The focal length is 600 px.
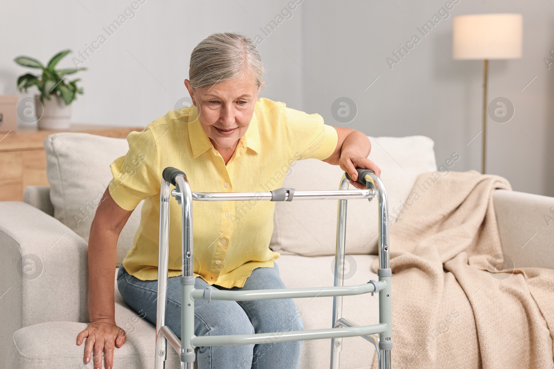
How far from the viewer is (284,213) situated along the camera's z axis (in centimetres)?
209

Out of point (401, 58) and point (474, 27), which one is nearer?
point (474, 27)

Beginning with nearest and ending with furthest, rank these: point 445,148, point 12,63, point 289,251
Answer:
point 289,251
point 12,63
point 445,148

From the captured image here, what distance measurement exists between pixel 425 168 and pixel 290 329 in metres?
1.16

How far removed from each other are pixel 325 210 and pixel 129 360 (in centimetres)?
97

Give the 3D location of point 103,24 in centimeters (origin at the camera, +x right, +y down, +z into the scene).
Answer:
(-93, -86, 320)

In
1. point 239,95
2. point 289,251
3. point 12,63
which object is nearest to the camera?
point 239,95

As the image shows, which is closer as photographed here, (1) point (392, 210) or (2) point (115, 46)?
(1) point (392, 210)

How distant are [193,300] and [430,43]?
3141 millimetres

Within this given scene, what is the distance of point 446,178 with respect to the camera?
2217 mm

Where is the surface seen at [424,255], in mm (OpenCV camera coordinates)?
(471, 225, 1920)

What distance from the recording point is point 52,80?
109 inches

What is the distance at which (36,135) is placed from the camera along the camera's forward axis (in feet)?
8.13

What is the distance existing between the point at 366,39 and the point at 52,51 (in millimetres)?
2048

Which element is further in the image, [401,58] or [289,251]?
[401,58]

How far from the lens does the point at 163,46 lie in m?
3.51

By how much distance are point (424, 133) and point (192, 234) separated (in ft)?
9.83

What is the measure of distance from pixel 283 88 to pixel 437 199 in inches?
89.8

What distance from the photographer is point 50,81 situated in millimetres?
2762

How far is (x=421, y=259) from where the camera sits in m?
1.81

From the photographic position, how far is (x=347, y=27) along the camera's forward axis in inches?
163

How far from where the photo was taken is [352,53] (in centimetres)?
413

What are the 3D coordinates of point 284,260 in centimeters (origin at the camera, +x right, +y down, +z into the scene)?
(2, 25, 200)
